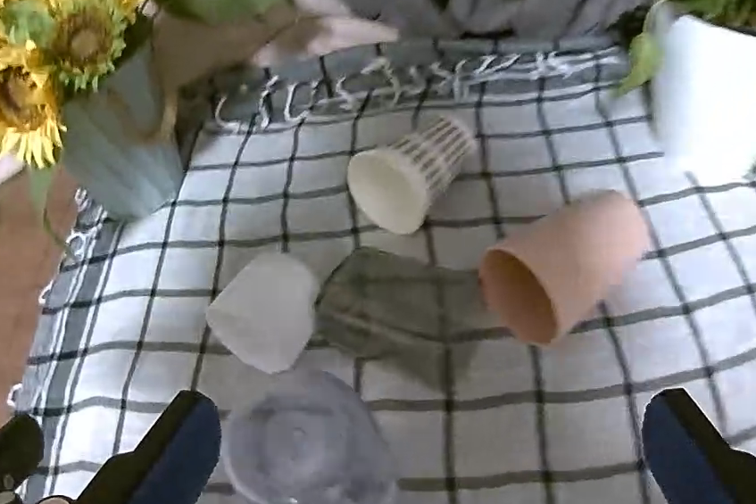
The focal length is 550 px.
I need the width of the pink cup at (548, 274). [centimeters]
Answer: It's about 6.3 centimeters across.
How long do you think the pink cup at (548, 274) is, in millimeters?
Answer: Probably 121 millimeters.
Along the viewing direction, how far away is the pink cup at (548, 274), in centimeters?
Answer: About 31.3 centimeters.
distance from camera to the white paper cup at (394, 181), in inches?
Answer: Estimated at 16.0 inches.
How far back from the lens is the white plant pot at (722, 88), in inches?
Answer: 14.4 inches or so.
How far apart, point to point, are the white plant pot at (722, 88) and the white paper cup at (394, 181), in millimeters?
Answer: The distance is about 261 millimeters.
